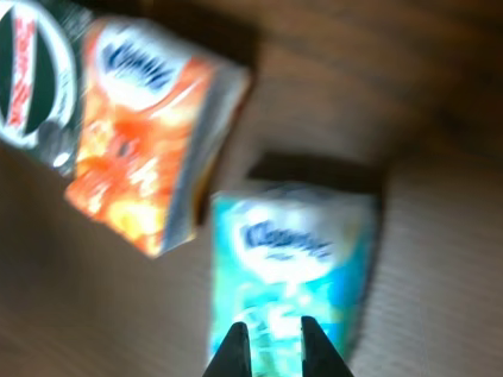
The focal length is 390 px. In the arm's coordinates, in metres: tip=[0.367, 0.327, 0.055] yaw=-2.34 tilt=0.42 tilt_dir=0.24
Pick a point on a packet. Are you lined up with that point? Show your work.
Packet: at (295, 230)
Going straight down, the gripper lands at: (298, 302)
Error right in the picture ≈ -0.001 m
Error up in the picture ≈ 0.024 m
Picture right, in the arm's axes = (cos(yaw), sin(yaw)) = (cos(-2.34), sin(-2.34)) = (-0.696, -0.718)
Picture up, in the arm's axes = (-sin(yaw), cos(yaw)) = (0.718, -0.696)
Move = error right × picture right + error up × picture up = -0.001 × (-0.696, -0.718) + 0.024 × (0.718, -0.696) = (0.018, -0.016) m
Target = tip + move = (0.367, 0.327) + (0.018, -0.016) = (0.385, 0.311) m
Distance to move = √(0.018² + (-0.016)²) = 0.024 m
Lined up (within 0.02 m)? 0.024 ≥ 0.02, so no
